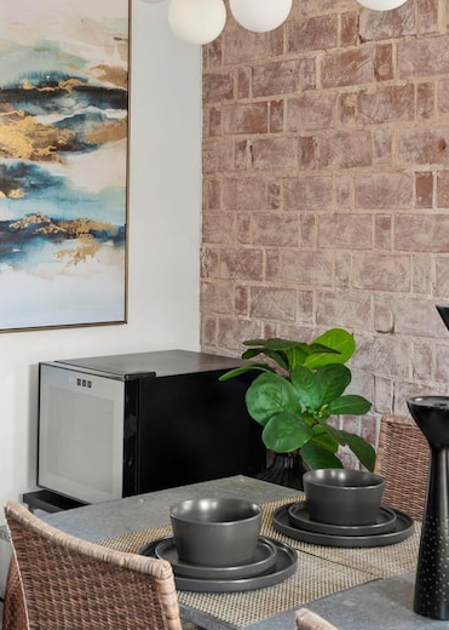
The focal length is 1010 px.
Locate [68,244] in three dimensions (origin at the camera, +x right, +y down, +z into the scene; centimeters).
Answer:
(-48, -22, 311)

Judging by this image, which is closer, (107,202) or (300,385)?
(300,385)

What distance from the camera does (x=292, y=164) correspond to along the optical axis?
3130 millimetres

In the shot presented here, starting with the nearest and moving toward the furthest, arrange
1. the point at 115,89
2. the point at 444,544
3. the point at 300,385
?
the point at 444,544, the point at 300,385, the point at 115,89

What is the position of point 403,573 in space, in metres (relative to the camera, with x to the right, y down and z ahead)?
(0.31, 0.45, 1.79)

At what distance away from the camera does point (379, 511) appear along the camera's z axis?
2.05 metres

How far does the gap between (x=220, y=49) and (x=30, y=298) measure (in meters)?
1.07

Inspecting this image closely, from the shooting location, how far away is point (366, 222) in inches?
114

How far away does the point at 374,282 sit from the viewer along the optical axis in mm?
2897

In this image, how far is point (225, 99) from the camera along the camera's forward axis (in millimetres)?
3360

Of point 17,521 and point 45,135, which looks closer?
point 17,521

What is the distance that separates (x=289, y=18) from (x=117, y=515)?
68.2 inches

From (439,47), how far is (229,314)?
114cm

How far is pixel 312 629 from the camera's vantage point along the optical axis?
120 centimetres

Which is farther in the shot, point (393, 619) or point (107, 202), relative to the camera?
point (107, 202)

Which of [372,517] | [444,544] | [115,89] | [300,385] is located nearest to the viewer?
[444,544]

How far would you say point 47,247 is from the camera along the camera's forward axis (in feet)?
10.0

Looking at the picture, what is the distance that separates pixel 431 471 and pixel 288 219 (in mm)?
1683

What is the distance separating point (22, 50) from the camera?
9.72 ft

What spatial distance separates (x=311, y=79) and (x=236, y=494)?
1372mm

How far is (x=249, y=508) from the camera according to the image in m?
1.84

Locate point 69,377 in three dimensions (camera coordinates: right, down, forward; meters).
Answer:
(-0.45, 0.18, 2.95)

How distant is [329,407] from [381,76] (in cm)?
95
